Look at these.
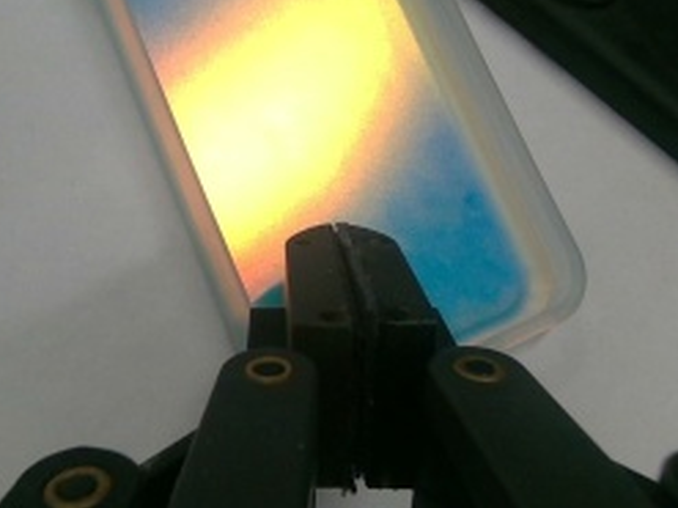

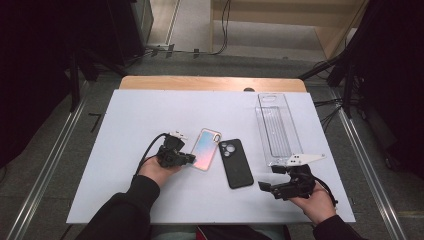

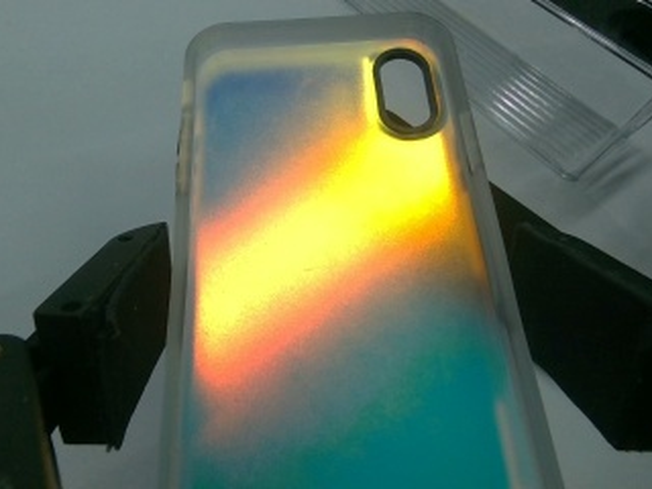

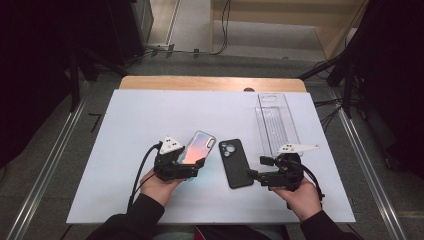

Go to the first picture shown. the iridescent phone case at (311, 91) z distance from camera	127 mm
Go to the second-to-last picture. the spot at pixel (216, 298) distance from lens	83 mm
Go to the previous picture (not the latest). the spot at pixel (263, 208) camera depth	90 mm
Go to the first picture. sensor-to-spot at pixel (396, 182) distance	117 mm
